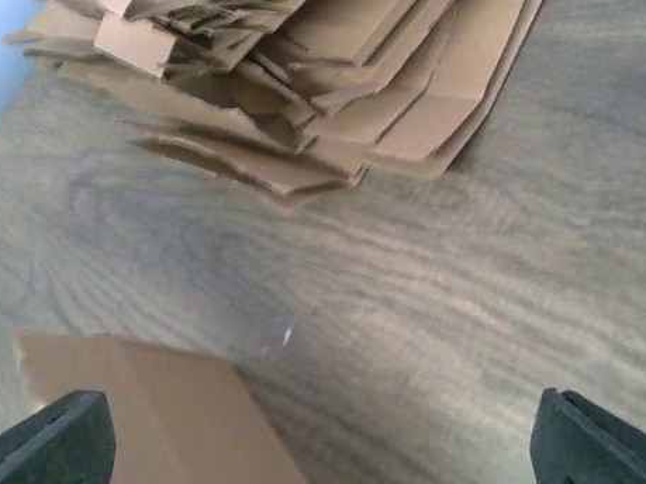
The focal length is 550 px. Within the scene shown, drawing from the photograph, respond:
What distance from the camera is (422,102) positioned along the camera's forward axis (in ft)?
1.091

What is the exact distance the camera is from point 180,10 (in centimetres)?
33.9

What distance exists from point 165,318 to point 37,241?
198 mm

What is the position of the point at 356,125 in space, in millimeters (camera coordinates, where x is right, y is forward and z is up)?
(20, 332, 71)

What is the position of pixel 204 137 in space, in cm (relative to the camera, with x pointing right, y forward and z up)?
(-8.1, 37.1, 7.2)

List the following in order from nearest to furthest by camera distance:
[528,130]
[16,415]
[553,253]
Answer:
[553,253], [528,130], [16,415]

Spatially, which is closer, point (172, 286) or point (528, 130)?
point (528, 130)

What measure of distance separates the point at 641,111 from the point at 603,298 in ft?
0.329

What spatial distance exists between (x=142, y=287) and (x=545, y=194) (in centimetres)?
28.5

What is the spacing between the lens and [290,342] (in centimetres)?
33.1

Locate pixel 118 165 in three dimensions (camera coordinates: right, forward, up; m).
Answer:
(-0.181, 0.480, 0.068)

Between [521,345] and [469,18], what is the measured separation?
20.2 cm

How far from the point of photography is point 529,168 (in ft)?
0.972

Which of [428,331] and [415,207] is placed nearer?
[428,331]

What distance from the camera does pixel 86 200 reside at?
485 mm

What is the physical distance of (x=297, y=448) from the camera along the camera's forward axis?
0.999 feet

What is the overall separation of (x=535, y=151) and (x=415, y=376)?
0.137 m

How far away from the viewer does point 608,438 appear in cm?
7.4

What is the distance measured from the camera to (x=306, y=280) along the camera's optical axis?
341 millimetres

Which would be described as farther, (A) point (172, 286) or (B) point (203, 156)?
(A) point (172, 286)

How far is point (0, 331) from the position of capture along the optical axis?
477 millimetres

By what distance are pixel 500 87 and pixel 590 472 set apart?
0.917ft

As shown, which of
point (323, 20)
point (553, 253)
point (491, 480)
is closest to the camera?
point (491, 480)
